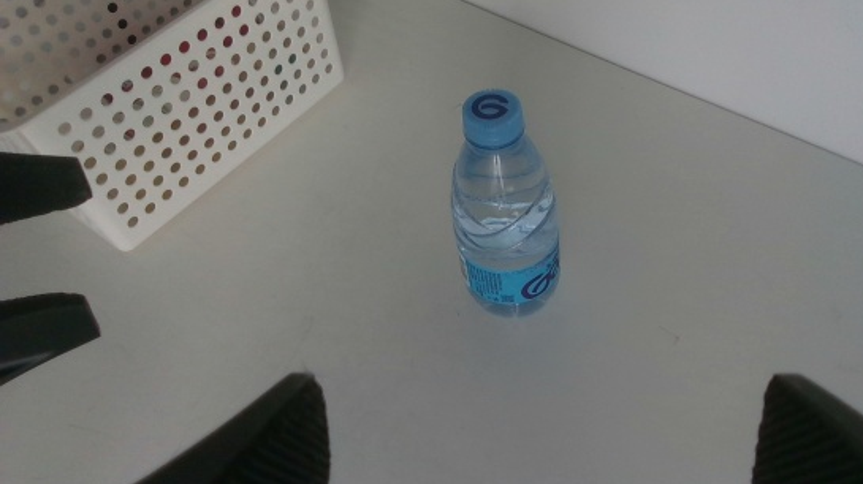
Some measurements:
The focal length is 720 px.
### Is the bottle located at column 509, row 207 positioned less than 4.8 inches from the arm's fingertips? (yes/no)
No.

